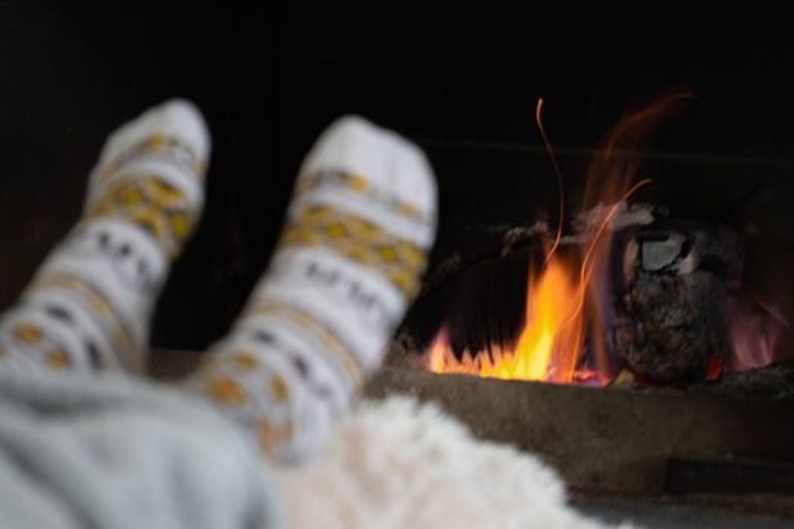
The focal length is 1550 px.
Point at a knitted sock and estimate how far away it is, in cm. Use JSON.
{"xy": [327, 290], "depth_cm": 104.9}
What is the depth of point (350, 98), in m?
1.56
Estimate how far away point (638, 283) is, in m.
1.50
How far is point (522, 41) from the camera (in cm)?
154.2
